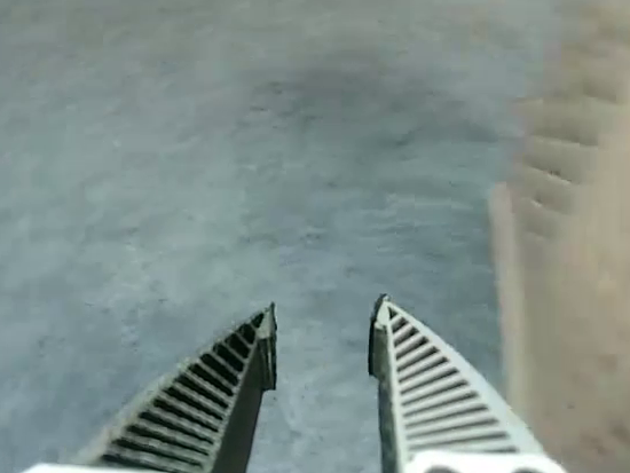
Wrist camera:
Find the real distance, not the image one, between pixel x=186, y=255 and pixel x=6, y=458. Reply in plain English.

107 millimeters or so.

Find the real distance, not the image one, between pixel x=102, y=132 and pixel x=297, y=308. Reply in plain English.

159 millimeters or so.

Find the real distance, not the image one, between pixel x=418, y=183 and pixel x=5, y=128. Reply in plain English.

238 millimeters or so.

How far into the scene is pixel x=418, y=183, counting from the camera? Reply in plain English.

Maybe 253 millimeters.

